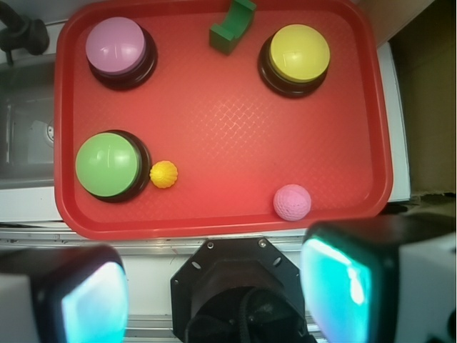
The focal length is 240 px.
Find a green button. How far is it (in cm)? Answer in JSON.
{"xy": [108, 163], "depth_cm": 25.4}
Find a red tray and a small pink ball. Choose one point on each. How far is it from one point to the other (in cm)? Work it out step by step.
Red tray: pixel (213, 121), depth ~ 29.4 cm
Small pink ball: pixel (292, 201), depth ~ 26.2 cm
Difference across the image ~ 13.0 cm
Depth difference = 29.4 - 26.2 = 3.2 cm
Distance = sqrt(difference across the image**2 + depth difference**2) = sqrt(13.0**2 + 3.2**2) = 13.4 cm
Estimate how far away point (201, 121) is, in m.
0.294
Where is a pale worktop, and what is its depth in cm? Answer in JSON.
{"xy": [153, 287], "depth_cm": 28.8}
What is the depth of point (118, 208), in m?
0.287
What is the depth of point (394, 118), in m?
0.309
